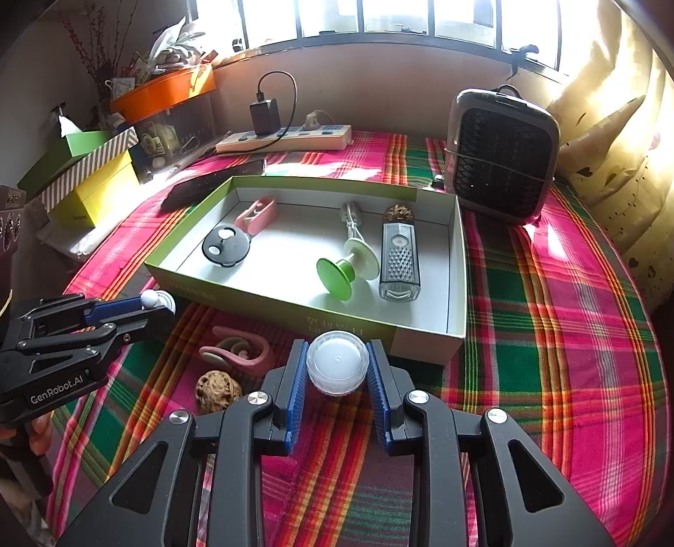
Could you estimate how far the spot at pixel <335, 63> is from the camera?
A) 0.639 m
B) 0.422 m
-> B) 0.422 m
For this image, is the spot at pixel <328, 380> less than 0.04 m away from the camera?
A) Yes
B) No
-> B) No
Need depth of the spot at pixel <557, 338> from the camera.
A) 0.081 m
B) 0.145 m
-> B) 0.145 m
Depth to the spot at pixel <304, 436>, please.
A) 0.530 m
B) 0.257 m
C) 0.124 m
D) 0.060 m
-> C) 0.124 m
Distance of the spot at pixel <557, 338> relative to the spot at pixel <335, 63>?
A) 1.217 m
B) 0.588 m
-> B) 0.588 m
How far is the spot at pixel <140, 117> from the spot at pixel <414, 154>?
A) 0.576 m
B) 1.187 m
-> A) 0.576 m
